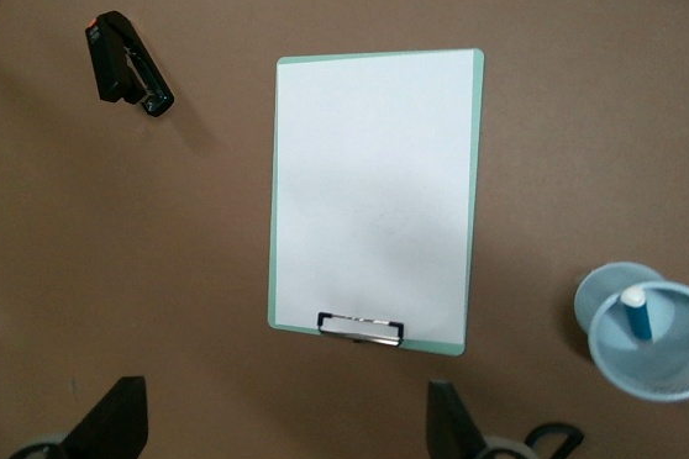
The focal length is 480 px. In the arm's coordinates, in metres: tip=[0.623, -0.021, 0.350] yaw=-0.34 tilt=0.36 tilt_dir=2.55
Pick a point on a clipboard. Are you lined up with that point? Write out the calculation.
Clipboard: pixel (375, 153)
Going straight down, the gripper lands at: (426, 264)
Gap right in the picture ≈ -0.052 m
Gap up in the picture ≈ 0.116 m
Picture right, in the arm's axes = (cos(yaw), sin(yaw)) = (cos(-0.34), sin(-0.34)) = (0.943, -0.333)
Picture up, in the arm's axes = (-sin(yaw), cos(yaw)) = (0.333, 0.943)
Move = gap right * picture right + gap up * picture up = -0.052 * (0.943, -0.333) + 0.116 * (0.333, 0.943) = (-0.010, 0.127) m
Target = tip + move = (0.623, -0.021) + (-0.010, 0.127) = (0.613, 0.106) m
Distance to move = sqrt((-0.010)^2 + 0.127^2) = 0.127 m
Lined up (within 0.02 m)? 0.127 >= 0.02, so no
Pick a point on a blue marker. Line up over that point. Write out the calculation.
Blue marker: pixel (634, 296)
Going straight down, the gripper lands at: (426, 264)
Gap right in the picture ≈ 0.159 m
Gap up in the picture ≈ -0.004 m
Picture right, in the arm's axes = (cos(yaw), sin(yaw)) = (cos(-0.34), sin(-0.34)) = (0.943, -0.333)
Picture up, in the arm's axes = (-sin(yaw), cos(yaw)) = (0.333, 0.943)
Move = gap right * picture right + gap up * picture up = 0.159 * (0.943, -0.333) + (-0.004) * (0.333, 0.943) = (0.149, -0.057) m
Target = tip + move = (0.623, -0.021) + (0.149, -0.057) = (0.772, -0.078) m
Distance to move = sqrt(0.149^2 + (-0.057)^2) = 0.160 m
Lined up to begin with (within 0.02 m)? 0.160 >= 0.02, so no
